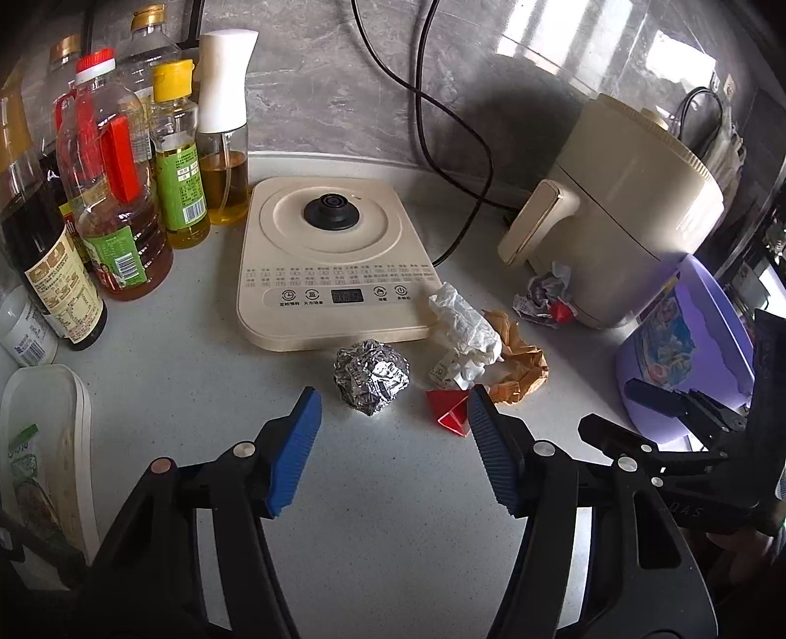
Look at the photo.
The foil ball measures 47 millimeters across.
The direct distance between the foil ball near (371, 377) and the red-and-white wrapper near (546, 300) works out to 195 millimeters.
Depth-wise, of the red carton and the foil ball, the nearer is the foil ball.
